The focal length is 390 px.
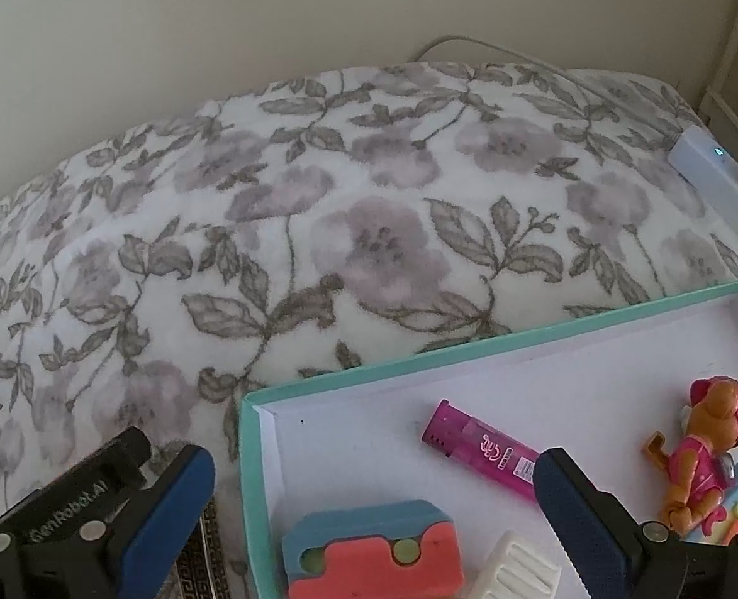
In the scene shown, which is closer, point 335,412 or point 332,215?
point 335,412

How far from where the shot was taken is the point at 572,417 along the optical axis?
15.7 centimetres

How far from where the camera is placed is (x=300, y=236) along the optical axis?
221 millimetres

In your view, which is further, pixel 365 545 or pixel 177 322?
pixel 177 322

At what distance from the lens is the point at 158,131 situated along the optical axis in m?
0.313

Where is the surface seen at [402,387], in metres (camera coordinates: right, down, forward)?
(0.015, 0.039, 0.171)

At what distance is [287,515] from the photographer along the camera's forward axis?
15.2cm

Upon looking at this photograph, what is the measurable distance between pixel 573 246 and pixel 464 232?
2.59 inches

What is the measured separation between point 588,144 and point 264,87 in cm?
28.1

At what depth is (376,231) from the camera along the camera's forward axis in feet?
0.712

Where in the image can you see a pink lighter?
[480,446]

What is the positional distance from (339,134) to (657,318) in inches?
9.34

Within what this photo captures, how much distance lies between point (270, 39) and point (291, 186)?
0.192 m

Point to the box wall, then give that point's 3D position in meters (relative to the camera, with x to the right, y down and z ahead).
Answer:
[254,489], at (-0.047, 0.076, 0.138)

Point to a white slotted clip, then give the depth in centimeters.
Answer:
[508, 596], 9.2 centimeters

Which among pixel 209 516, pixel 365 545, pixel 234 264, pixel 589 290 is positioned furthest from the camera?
pixel 234 264

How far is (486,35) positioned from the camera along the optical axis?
306mm

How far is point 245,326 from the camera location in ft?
0.660

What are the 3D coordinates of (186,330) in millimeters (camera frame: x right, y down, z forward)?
(-105, 16, 205)

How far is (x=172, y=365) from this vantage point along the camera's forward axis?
0.644 ft

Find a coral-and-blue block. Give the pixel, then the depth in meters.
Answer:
(374,559), 0.123 meters
